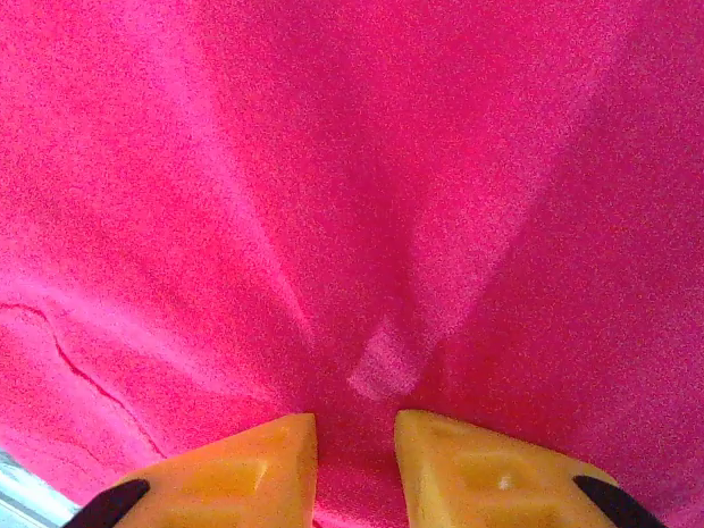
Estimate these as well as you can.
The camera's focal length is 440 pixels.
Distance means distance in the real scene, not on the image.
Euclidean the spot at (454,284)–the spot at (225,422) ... 64 mm
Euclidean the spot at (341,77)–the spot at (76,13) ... 43 mm
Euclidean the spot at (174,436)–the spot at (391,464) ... 51 mm
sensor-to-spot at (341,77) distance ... 65 mm
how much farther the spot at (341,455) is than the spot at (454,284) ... 24 mm
